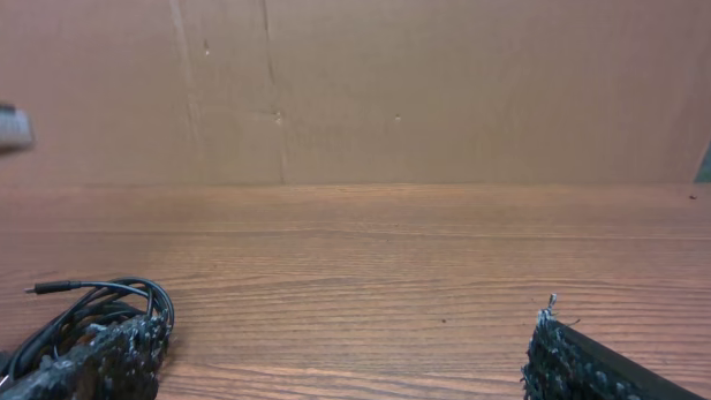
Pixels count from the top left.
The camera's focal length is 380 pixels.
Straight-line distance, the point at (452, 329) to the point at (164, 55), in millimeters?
567 mm
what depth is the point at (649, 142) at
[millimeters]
579 mm
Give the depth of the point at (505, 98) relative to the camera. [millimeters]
565 mm
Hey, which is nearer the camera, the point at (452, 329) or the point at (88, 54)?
The point at (452, 329)
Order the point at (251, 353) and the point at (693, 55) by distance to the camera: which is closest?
The point at (251, 353)
